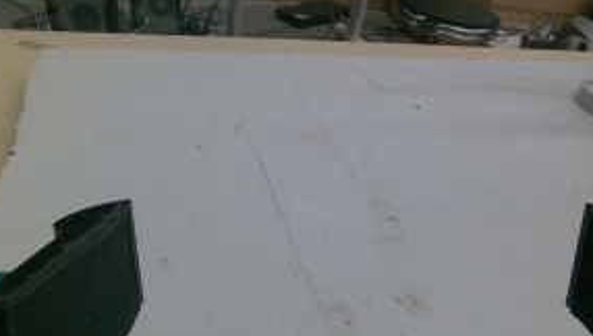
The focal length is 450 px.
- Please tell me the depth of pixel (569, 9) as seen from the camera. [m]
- Looks like 2.63 m.
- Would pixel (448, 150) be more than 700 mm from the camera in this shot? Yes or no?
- no
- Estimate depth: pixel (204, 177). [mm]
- Maybe 257 mm.
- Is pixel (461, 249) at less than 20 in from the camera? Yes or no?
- yes
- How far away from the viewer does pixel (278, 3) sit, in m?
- About 2.45 m from the camera.
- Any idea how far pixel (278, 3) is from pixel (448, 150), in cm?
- About 231 cm.
